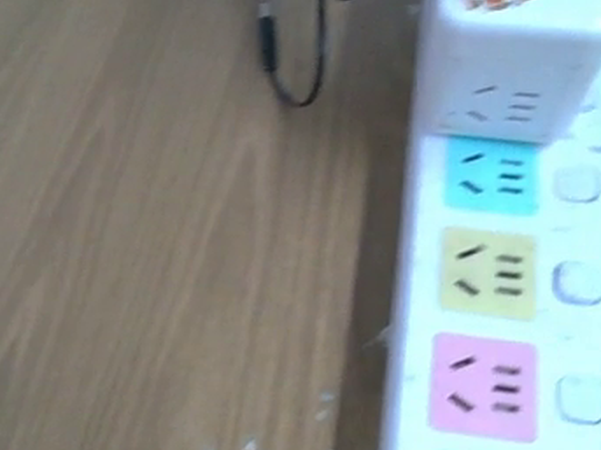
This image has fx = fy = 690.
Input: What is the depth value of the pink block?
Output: 224 mm
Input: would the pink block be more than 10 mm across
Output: Yes
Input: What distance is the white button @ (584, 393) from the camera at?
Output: 220 mm
